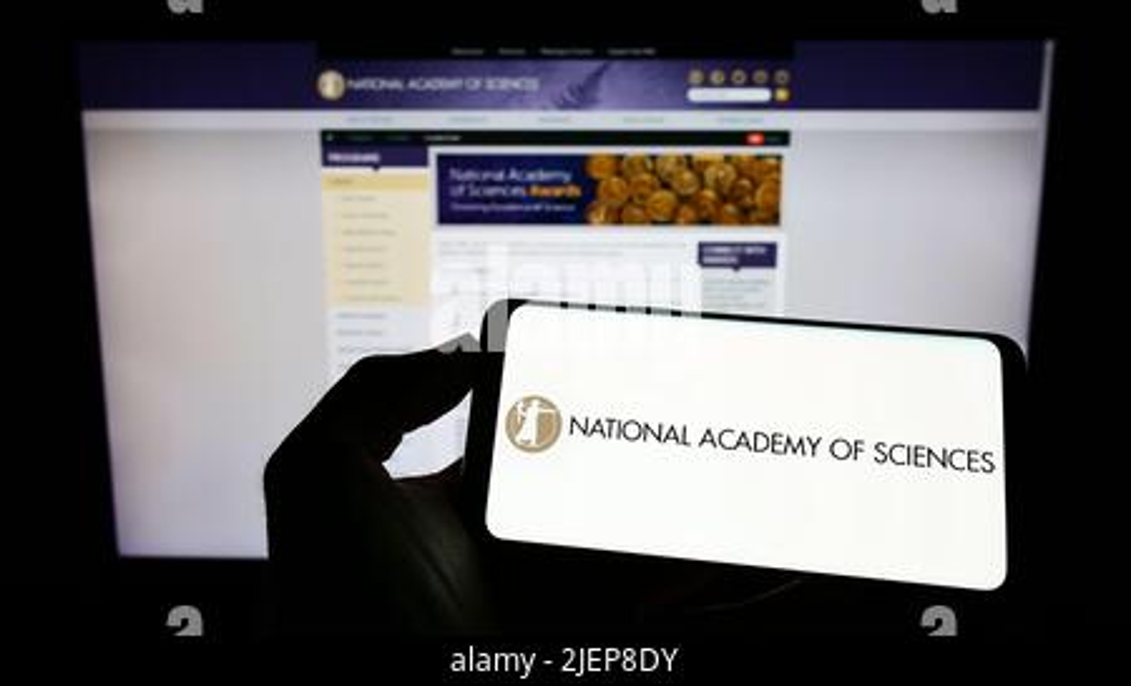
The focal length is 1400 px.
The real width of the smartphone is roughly 7.1 cm.
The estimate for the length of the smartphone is 15.3 cm.
